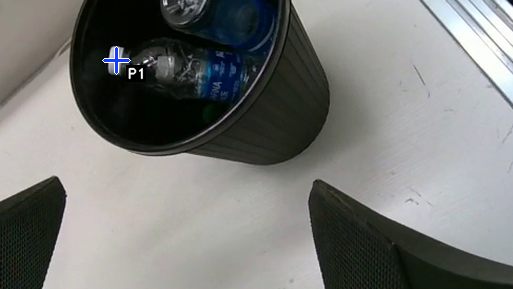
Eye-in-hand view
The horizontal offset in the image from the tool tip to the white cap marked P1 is 90 millimeters to the left.
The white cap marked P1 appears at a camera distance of 453 millimeters.
